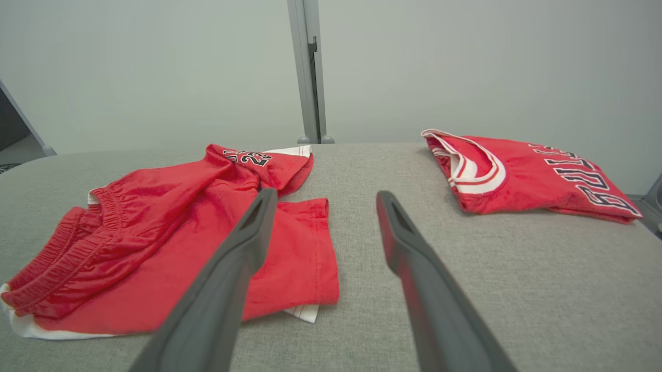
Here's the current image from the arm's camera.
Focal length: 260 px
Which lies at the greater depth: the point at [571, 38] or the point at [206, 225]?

The point at [571, 38].

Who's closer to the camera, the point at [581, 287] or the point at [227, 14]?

The point at [581, 287].

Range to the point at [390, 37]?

0.592m.

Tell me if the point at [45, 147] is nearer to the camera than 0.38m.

No.

